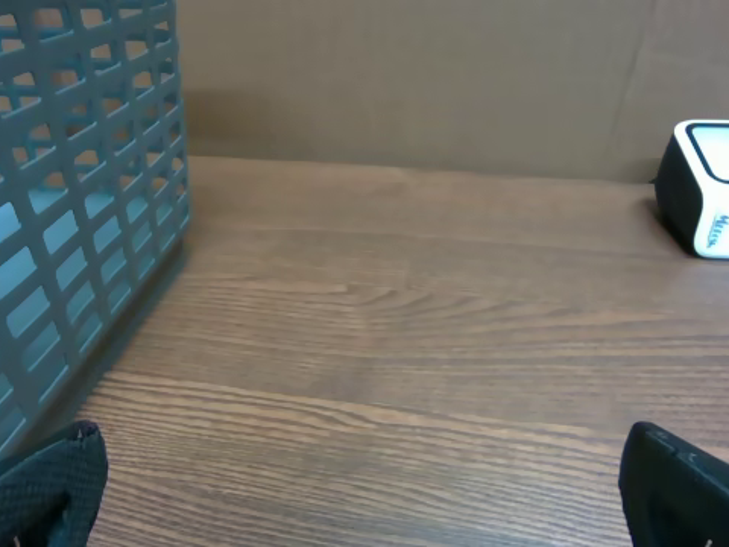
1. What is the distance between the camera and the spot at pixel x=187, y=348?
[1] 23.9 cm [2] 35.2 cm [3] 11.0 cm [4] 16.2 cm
[2] 35.2 cm
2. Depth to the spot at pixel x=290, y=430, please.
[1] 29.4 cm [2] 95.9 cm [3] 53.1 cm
[1] 29.4 cm
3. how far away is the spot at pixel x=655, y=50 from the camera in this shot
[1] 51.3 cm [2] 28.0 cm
[1] 51.3 cm
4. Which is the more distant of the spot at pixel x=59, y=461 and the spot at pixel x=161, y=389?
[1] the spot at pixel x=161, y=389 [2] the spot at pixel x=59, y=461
[1] the spot at pixel x=161, y=389
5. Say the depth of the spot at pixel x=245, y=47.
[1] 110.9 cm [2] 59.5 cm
[2] 59.5 cm
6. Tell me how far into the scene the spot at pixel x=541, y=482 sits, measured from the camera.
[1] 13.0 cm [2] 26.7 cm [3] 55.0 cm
[2] 26.7 cm
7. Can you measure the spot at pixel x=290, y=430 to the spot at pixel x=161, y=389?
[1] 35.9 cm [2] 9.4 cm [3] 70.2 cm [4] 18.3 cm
[2] 9.4 cm
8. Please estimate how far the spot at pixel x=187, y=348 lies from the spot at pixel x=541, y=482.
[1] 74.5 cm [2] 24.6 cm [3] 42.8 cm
[2] 24.6 cm
